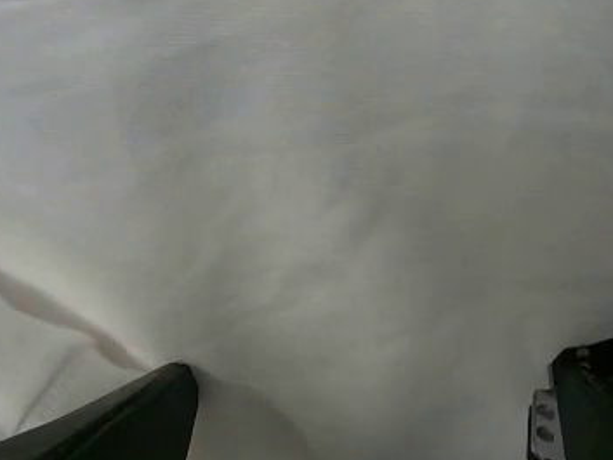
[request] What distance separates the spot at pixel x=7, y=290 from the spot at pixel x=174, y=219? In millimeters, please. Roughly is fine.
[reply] It comes to 52mm.
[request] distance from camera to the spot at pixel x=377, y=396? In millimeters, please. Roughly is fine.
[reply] About 168mm.
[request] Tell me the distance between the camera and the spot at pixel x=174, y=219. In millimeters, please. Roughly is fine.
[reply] Estimated at 184mm.
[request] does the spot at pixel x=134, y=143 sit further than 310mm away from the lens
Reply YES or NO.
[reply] NO
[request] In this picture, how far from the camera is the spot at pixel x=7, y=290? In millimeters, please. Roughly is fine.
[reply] Depth: 197mm.
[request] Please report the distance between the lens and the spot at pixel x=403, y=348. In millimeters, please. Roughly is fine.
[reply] Somewhere near 163mm.
